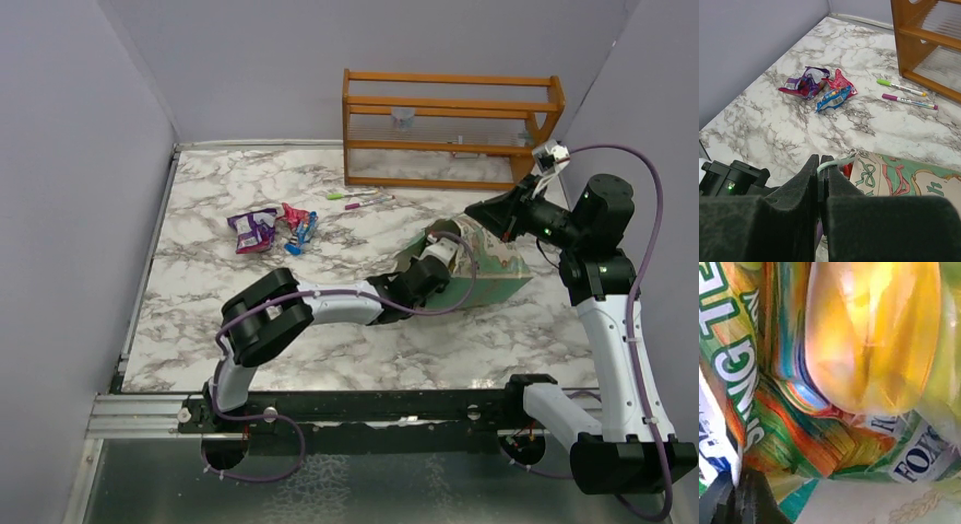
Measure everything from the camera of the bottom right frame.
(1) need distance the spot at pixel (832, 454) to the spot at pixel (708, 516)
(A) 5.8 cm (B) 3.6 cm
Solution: A
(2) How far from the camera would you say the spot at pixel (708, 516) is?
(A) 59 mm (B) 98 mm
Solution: B
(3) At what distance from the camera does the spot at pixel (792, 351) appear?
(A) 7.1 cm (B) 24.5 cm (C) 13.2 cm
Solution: C
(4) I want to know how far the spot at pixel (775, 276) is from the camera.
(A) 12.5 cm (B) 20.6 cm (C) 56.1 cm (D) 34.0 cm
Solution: A
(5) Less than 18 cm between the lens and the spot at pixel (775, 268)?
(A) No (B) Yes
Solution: B
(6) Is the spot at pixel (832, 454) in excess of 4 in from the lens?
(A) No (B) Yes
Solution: B
